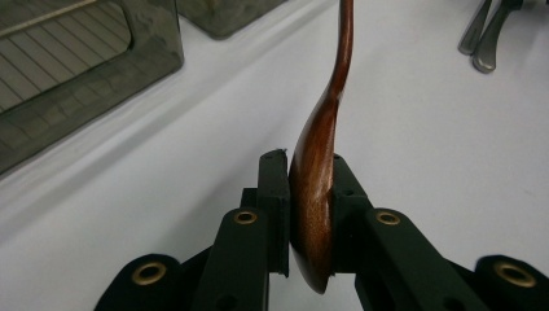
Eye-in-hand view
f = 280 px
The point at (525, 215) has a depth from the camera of 17.3 cm.
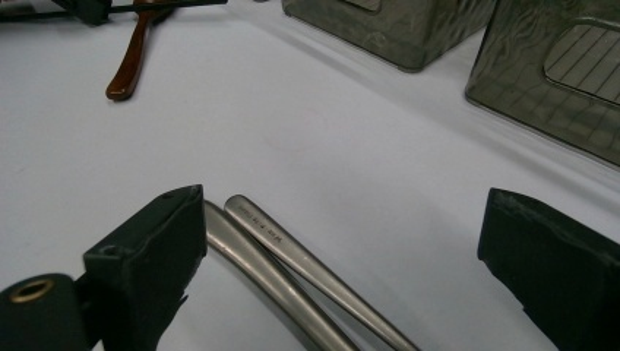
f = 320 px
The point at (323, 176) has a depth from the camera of 16.9 cm.
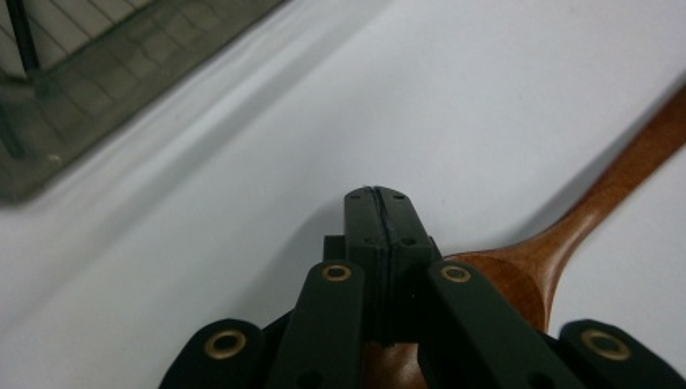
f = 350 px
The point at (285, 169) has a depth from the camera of 12.4 cm.
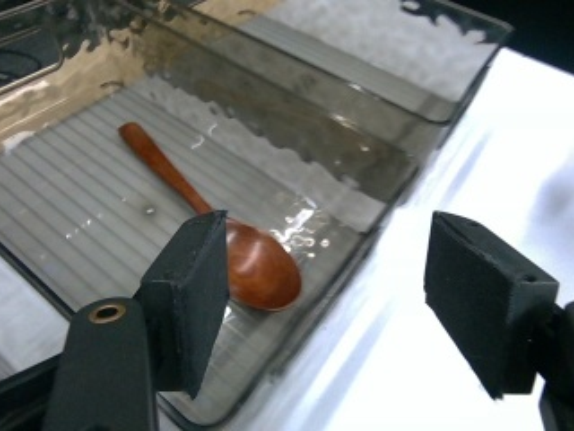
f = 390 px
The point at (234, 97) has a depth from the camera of 25.1 cm.
